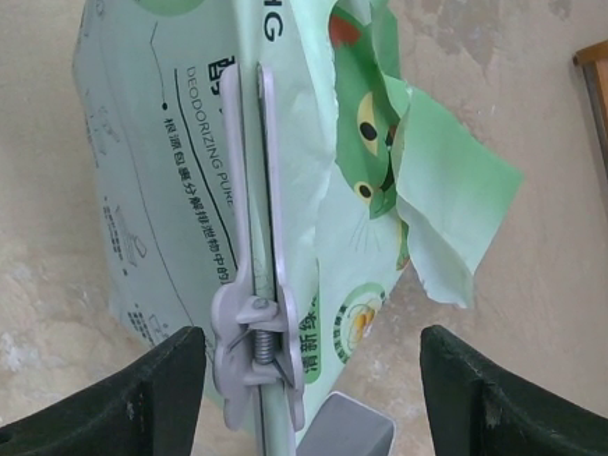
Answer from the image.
### Which is nearer to the camera, would you say: the point at 207,416 or the point at 589,241?
point at 207,416

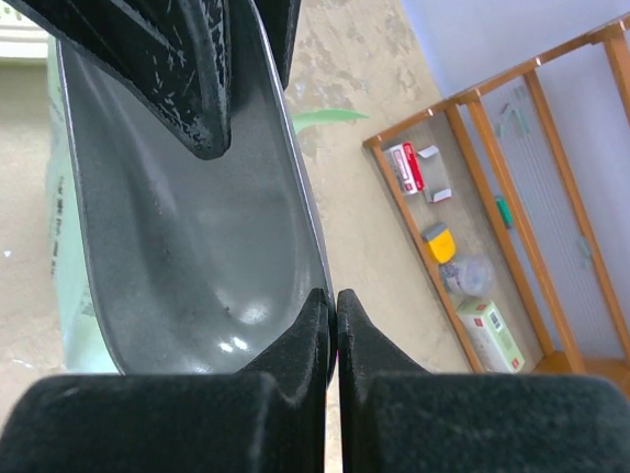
### Which is nearer to the camera, would you say: the point at 507,270 or the point at 306,123?
point at 306,123

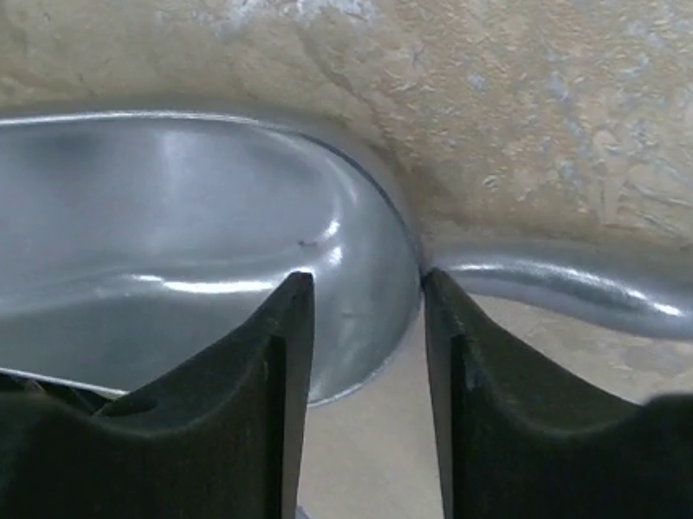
### Which is nearer to the camera, would you say: the point at 401,65 or the point at 10,135?
point at 401,65

